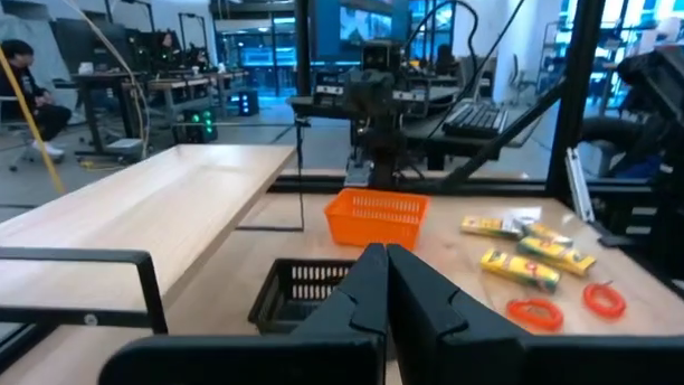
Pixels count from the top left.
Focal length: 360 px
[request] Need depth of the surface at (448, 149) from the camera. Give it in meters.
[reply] 1.00 m
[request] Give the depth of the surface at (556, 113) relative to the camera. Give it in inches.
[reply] 28 in
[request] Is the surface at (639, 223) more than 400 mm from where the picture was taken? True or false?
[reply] true
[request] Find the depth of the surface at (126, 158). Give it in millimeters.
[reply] 3622 mm
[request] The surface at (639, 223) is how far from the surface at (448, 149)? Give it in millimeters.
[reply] 462 mm
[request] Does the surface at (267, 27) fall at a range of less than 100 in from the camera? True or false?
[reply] false
